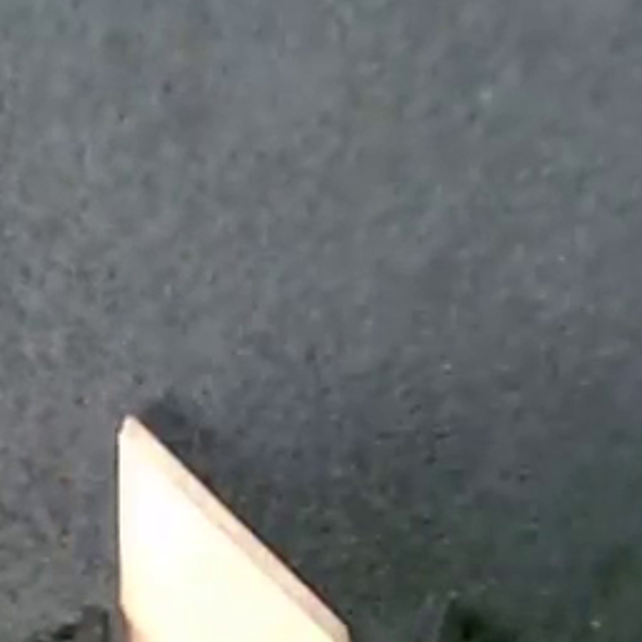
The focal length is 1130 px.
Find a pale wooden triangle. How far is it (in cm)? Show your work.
Pixel: (231, 640)
Edge pixels: (129, 623), (339, 621)
Span in pixels = √((339 - 129)² + (623 - 621)²) = 210 px
Real span ≈ 2.3 cm
Depth = focal length × real span / span in pixels = 1130 × 2.3 / 210 = 12.4 cm
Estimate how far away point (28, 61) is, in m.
0.103
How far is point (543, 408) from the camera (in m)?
0.115
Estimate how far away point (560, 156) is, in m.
0.105
